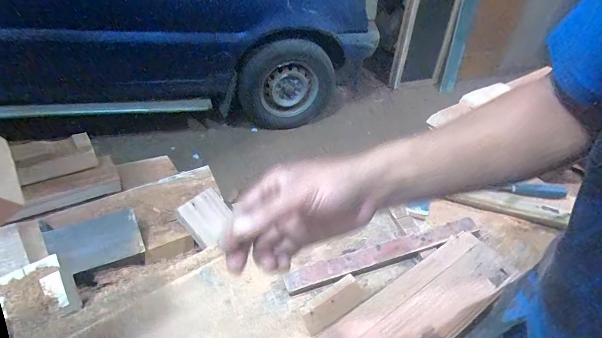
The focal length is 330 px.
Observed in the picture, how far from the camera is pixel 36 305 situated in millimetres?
532

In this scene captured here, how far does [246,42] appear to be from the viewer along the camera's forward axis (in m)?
1.608

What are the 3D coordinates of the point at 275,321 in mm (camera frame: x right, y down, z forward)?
(-41, 245, 530)

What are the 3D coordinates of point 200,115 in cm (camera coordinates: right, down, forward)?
(-63.7, -34.1, 208.8)

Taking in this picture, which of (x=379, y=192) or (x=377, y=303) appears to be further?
(x=377, y=303)

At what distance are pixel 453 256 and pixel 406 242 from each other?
0.273ft

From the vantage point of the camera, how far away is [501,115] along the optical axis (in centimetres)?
33.3

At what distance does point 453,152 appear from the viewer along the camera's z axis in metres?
0.317

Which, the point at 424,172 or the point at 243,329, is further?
the point at 243,329

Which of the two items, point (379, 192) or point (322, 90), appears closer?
point (379, 192)

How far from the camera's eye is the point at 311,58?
2.090 meters

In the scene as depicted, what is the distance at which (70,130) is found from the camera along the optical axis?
1.838 metres

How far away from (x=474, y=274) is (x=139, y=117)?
1.987 m

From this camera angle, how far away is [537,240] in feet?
2.156

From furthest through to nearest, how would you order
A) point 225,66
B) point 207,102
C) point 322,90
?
point 322,90 → point 207,102 → point 225,66

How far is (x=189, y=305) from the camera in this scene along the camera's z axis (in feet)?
1.823

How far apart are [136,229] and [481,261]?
0.684 meters

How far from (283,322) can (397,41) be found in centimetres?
263.7

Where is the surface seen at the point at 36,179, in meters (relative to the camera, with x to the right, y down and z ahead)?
(-0.608, 0.025, 0.758)

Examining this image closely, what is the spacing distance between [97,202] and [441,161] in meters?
0.759

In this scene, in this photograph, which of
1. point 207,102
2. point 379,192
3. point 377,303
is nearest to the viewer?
point 379,192

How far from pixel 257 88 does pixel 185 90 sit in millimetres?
420

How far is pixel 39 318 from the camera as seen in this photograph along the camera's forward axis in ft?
1.719
